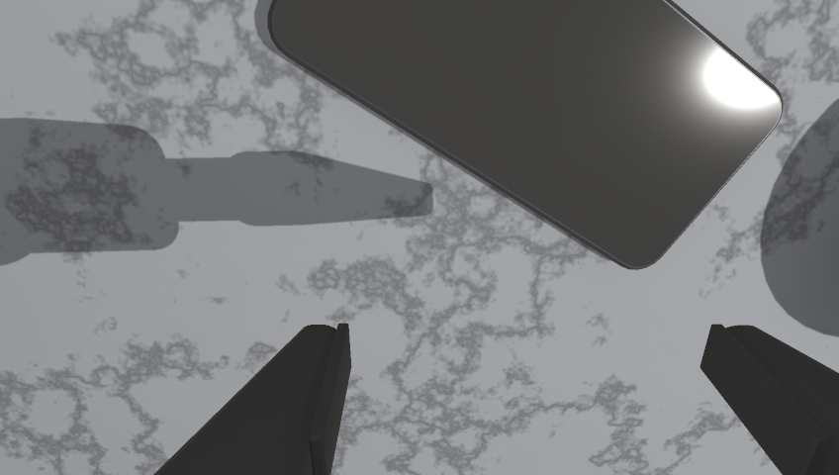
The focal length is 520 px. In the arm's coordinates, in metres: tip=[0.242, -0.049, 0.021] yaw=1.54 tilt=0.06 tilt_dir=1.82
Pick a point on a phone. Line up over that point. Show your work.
Phone: at (553, 102)
Going straight down, the gripper lands at: (472, 214)
Offset right in the image: about 0.022 m
Offset up in the image: about 0.039 m
Image right, in the arm's axes = (cos(yaw), sin(yaw)) = (cos(1.54), sin(1.54)) = (0.031, 1.000)
Image up, in the arm's axes = (-sin(yaw), cos(yaw)) = (-1.000, 0.031)
Move = offset right * image right + offset up * image up = 0.022 * (0.031, 1.000) + 0.039 * (-1.000, 0.031) = (-0.038, 0.023) m
Goal = tip + move = (0.242, -0.049) + (-0.038, 0.023) = (0.204, -0.026) m
Distance to move = sqrt((-0.038)^2 + 0.023^2) = 0.044 m
Already lined up (within 0.02 m)? 0.044 >= 0.02, so no
